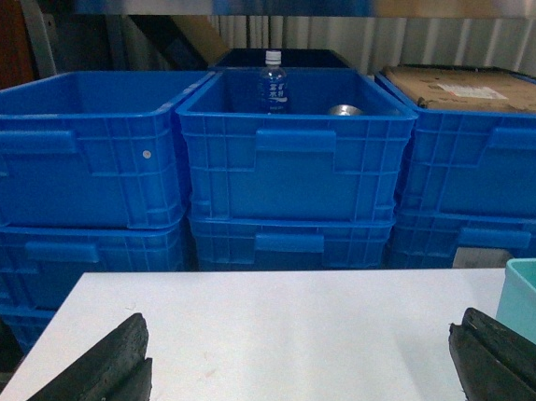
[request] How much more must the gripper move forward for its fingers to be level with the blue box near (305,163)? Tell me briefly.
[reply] The approach depth from the fingertips to the blue box near (305,163) is about 415 millimeters.
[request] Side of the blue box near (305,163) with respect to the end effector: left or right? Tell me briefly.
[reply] To reach the blue box near (305,163), the hand has to go right.
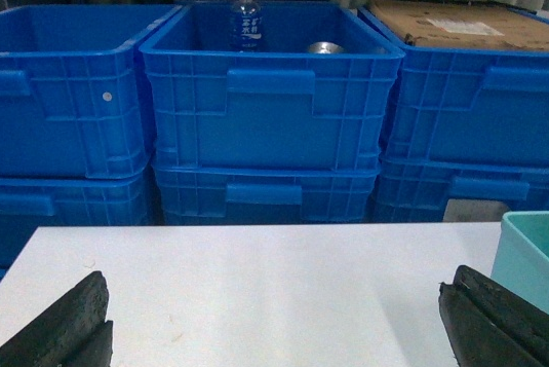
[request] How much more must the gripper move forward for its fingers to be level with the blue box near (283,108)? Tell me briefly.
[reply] The approach depth from the fingertips to the blue box near (283,108) is about 416 millimeters.
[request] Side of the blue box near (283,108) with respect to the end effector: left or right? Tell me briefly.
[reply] To reach the blue box near (283,108), the hand has to go right.
